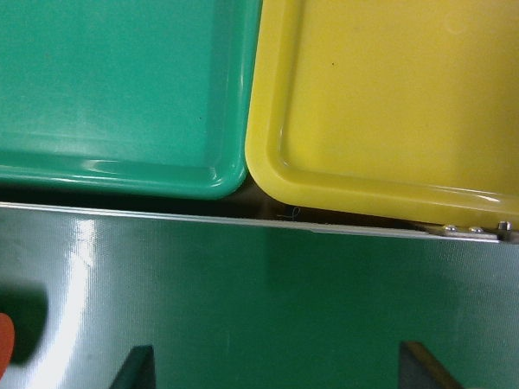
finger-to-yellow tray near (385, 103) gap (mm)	197
